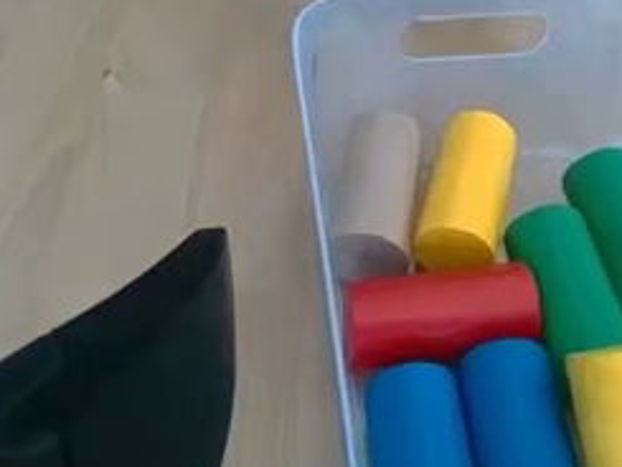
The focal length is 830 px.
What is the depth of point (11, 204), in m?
0.316
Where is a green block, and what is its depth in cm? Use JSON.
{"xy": [605, 184], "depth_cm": 30.2}
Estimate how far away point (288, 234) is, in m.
0.313
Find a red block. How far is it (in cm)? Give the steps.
Position in the image: (430, 313)
Edge pixels: (438, 272), (448, 362)
Span in the image = sqrt((448 - 438)^2 + (362 - 272)^2) = 91 px
Actual span ≈ 2.9 cm
Depth = focal length * actual span / span in the image = 830 * 2.9 / 91 = 26.5 cm
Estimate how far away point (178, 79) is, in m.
0.370
